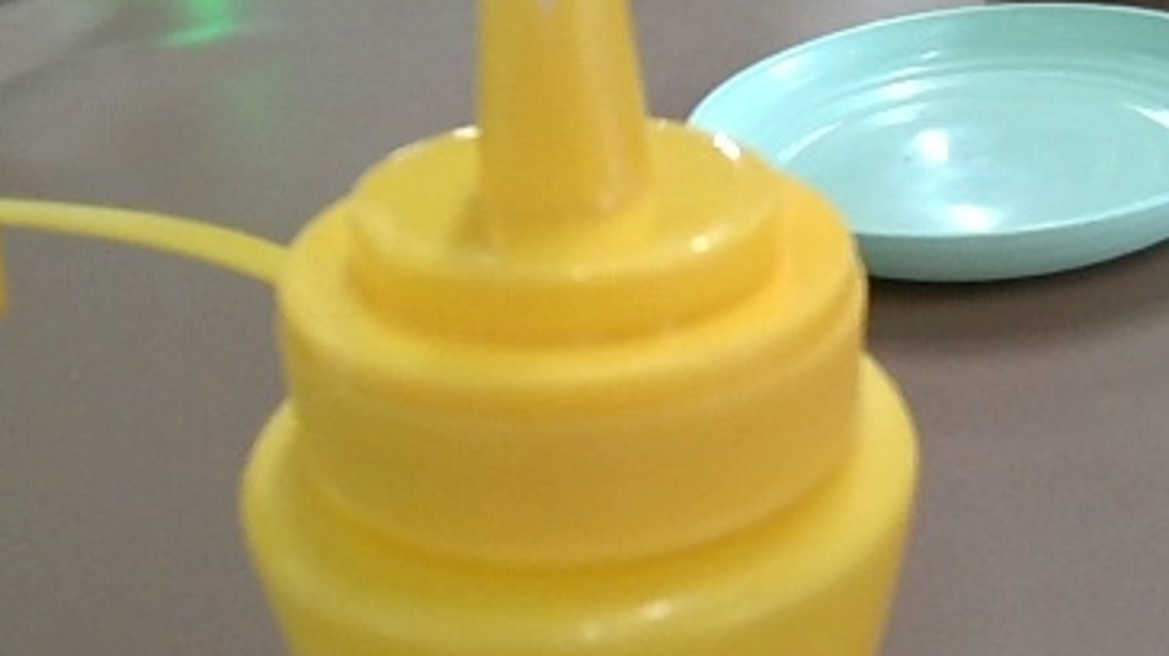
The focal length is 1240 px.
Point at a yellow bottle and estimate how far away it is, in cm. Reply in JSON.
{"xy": [578, 484], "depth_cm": 6.5}
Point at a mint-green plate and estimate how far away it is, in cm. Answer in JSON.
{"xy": [1013, 139], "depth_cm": 43.2}
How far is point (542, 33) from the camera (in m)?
0.063
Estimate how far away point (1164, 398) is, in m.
0.303
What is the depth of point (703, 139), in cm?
7.4
